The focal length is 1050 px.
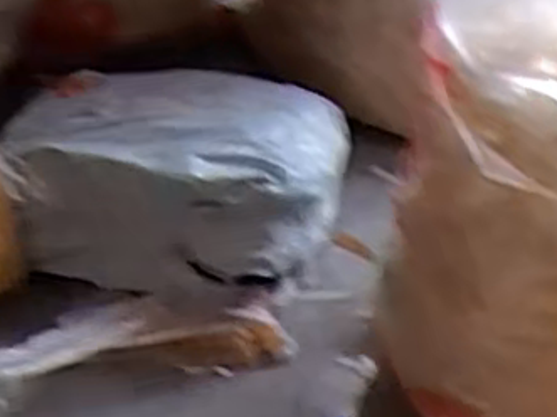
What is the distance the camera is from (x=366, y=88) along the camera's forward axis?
1248mm

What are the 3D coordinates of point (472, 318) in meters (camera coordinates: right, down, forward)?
(0.158, 0.090, 0.847)

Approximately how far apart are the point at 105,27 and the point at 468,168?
743mm

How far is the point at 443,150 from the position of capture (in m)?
0.844

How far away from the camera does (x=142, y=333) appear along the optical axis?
3.383 feet

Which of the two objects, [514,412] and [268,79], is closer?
[514,412]

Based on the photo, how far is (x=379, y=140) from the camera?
4.228 ft

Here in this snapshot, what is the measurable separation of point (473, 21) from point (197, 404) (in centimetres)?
46.2

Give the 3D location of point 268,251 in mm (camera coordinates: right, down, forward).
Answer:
(-10, 44, 1065)

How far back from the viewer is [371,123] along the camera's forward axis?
127.9 centimetres

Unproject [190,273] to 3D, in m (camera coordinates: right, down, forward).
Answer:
(-0.088, 0.066, 1.071)

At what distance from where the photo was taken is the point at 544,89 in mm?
794

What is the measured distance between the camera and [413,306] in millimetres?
942

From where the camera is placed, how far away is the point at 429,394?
3.042ft

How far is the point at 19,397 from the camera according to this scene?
1.089m

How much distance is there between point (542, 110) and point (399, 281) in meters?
0.228

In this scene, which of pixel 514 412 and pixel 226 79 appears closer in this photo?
pixel 514 412

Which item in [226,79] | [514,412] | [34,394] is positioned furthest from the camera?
[226,79]

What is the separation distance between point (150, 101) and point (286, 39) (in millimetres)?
174

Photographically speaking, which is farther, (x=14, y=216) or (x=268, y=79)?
(x=268, y=79)

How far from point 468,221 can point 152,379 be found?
39.2 cm

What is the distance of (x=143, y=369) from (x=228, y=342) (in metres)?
0.090

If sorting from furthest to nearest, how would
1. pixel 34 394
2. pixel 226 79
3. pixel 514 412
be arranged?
pixel 226 79, pixel 34 394, pixel 514 412
